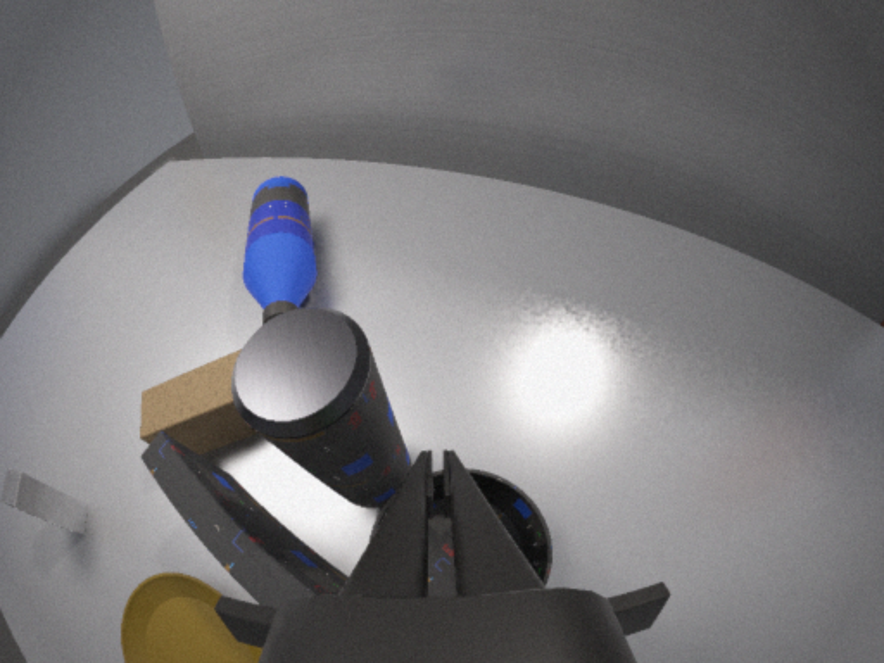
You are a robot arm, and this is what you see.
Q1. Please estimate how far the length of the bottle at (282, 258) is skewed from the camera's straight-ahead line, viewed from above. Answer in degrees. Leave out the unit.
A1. 17

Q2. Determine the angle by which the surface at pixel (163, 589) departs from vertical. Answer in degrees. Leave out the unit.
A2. 55

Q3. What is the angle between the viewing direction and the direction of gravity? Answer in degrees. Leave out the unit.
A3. 37

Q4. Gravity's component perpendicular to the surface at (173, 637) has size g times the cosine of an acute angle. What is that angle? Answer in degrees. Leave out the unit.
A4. 0

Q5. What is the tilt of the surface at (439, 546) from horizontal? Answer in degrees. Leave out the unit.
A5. 0

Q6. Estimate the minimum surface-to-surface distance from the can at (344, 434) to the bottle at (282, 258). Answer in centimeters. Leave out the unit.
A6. 9.0

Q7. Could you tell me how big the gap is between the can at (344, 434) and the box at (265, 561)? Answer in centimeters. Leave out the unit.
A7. 4.0

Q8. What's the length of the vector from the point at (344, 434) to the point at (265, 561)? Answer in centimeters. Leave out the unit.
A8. 7.3

